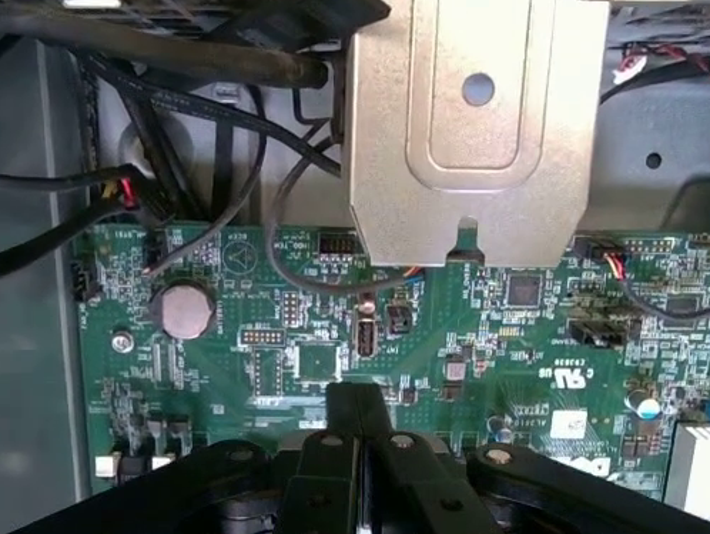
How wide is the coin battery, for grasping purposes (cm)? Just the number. 2.1
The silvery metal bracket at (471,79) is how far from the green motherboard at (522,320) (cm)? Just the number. 12.3
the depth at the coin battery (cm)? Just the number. 19.9
